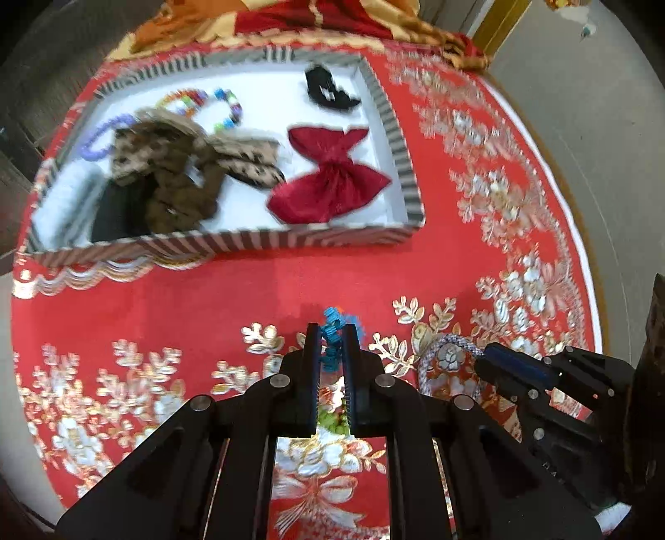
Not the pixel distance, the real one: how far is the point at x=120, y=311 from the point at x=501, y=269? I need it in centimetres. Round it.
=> Around 33 cm
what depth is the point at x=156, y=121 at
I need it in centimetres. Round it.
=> Around 12 cm
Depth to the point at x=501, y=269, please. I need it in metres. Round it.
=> Around 0.21 m
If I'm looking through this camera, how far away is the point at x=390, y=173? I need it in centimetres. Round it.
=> Around 19 cm
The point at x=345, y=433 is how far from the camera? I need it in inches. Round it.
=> Around 6 in
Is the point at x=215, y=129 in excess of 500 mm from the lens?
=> No
